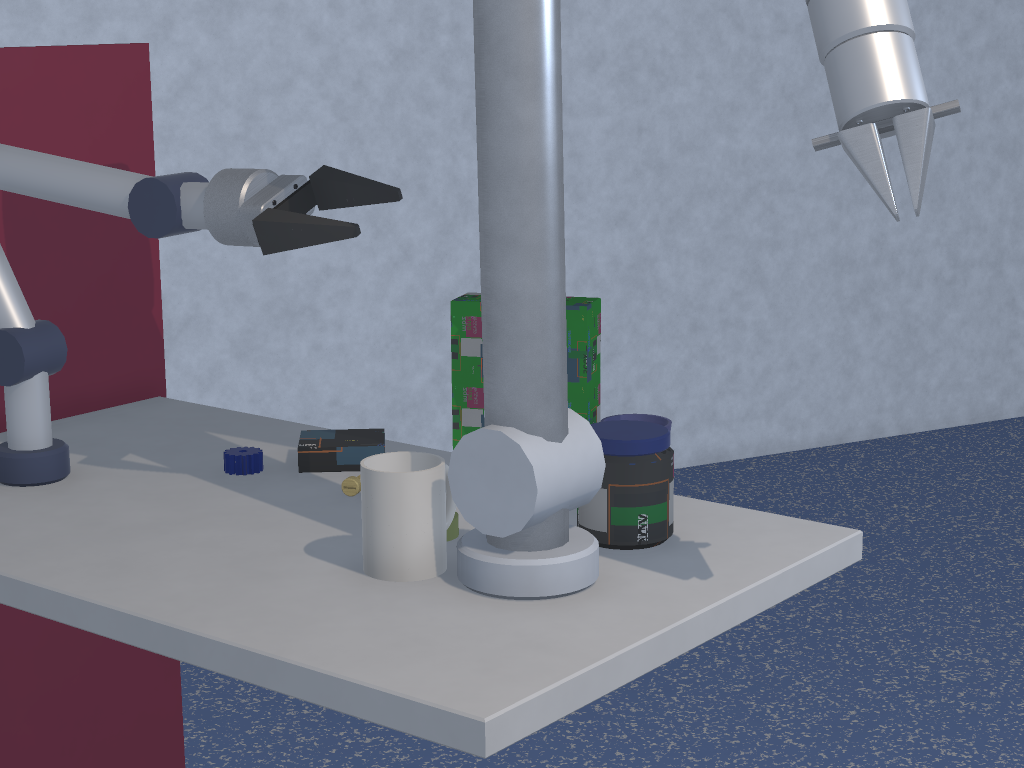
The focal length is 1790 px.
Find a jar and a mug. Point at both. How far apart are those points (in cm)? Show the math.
Jar: at (632, 487), depth ≈ 158.9 cm
Mug: at (405, 515), depth ≈ 151.2 cm
Gap across the image ≈ 19.8 cm
Depth gap = 158.9 − 151.2 = 7.7 cm
Distance = √(gap across the image² + depth gap²) = √(19.8² + 7.7²) = 21.2 cm
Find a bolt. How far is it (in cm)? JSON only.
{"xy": [351, 485], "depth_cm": 178.3}
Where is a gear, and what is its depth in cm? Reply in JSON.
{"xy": [243, 461], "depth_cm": 186.6}
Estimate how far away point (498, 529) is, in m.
1.475
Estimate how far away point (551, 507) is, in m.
1.472
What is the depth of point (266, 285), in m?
4.576
